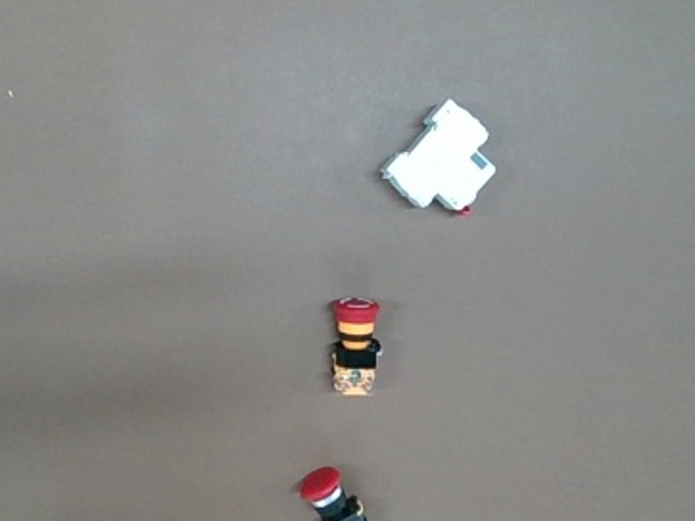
- What's the depth to the spot at pixel (154, 93)? Answer in centimeters. Just the number.
= 59.6
- Please tell me the depth of the spot at pixel (486, 354) as seen from the camera. Answer in centimeters. Just the number.
= 65.5
- the depth at the spot at pixel (381, 37)? Answer in centimeters. Just the number.
= 61.3
- From where this photo was taken, how far away is the spot at pixel (471, 27)? Answer in centimeters. Just the number.
= 62.2
- depth of the spot at pixel (133, 108)
Answer in centimeters. Just the number.
= 59.5
- distance camera the spot at pixel (119, 254)
Answer in centimeters. Just the number.
= 60.7
- Would you say the spot at pixel (18, 498) lies more than 30 centimeters from where the camera is? Yes or no?
= Yes.
